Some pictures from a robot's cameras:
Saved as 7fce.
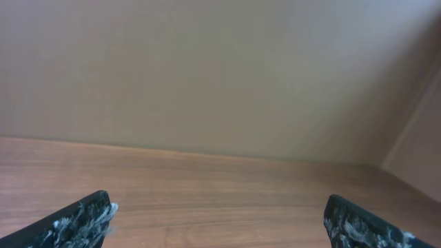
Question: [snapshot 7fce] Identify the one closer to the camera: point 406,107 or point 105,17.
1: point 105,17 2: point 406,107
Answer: 1

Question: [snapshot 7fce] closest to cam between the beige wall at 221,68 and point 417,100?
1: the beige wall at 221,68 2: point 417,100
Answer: 1

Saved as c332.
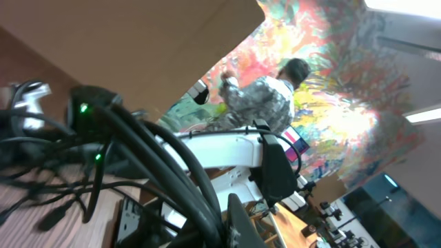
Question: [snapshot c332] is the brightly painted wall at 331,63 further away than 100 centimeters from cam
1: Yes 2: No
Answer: 1

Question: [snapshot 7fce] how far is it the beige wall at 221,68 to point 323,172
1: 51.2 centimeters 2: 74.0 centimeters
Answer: 1

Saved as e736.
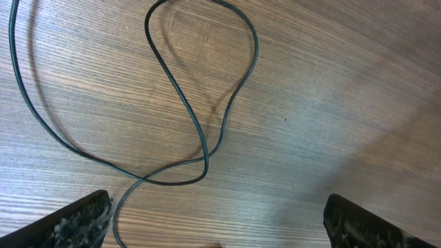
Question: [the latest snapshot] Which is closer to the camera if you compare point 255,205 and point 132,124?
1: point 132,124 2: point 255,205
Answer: 1

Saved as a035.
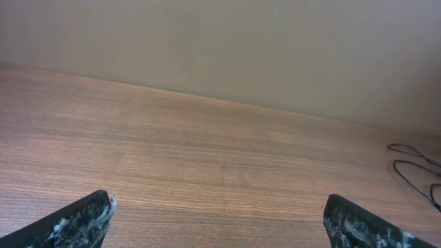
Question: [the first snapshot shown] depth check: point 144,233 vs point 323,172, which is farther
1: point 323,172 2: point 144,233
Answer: 1

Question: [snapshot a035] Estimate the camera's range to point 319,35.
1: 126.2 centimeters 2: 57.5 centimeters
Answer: 2

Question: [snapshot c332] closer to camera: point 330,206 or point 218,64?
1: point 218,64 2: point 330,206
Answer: 1

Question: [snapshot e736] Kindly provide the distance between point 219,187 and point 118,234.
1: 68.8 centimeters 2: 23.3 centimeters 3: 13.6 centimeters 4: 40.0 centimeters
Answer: 3

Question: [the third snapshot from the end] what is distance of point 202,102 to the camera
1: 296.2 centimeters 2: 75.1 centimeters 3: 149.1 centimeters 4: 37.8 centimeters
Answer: 3

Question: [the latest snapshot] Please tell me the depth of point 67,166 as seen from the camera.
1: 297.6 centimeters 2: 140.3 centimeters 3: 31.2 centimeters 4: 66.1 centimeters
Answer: 3

